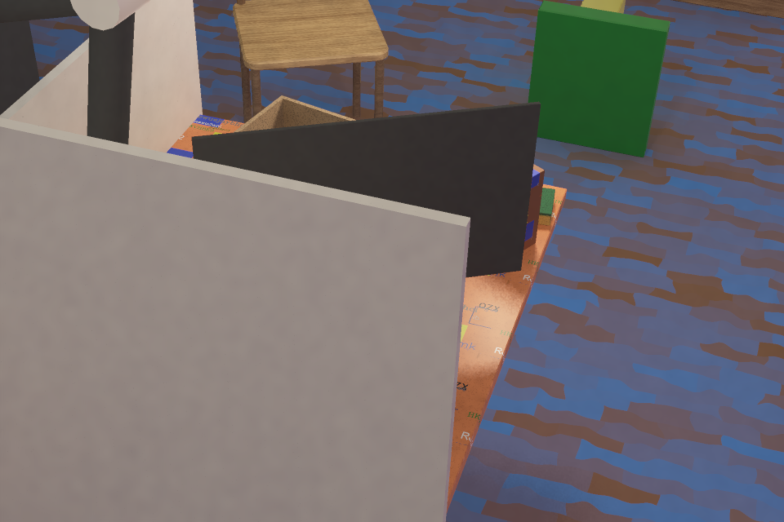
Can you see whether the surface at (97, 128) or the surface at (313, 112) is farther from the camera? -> the surface at (313, 112)
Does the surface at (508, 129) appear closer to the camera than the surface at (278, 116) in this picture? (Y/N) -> Y
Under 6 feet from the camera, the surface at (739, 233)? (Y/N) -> N
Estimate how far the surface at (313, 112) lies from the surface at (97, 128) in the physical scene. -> 2.1 feet
